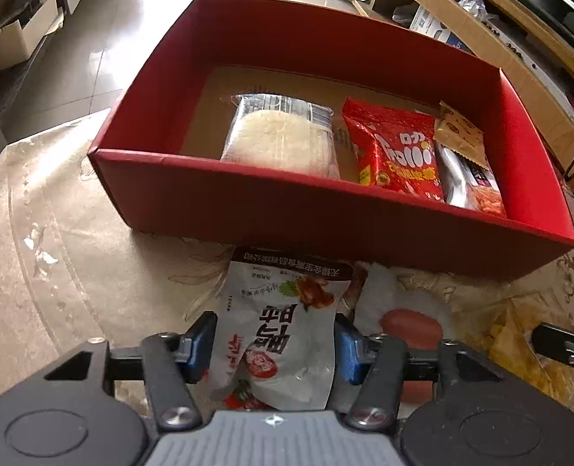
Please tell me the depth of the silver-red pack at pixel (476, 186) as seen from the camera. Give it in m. About 0.193 m from the camera.
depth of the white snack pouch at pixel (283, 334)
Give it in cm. It's roughly 14.6 cm from the lens.
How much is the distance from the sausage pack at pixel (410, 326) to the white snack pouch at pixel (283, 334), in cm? Close to 6.4 cm.
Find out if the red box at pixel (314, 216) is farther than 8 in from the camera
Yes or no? no
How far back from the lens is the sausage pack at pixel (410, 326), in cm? Around 15.1 cm.
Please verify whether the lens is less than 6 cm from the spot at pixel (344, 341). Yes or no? no
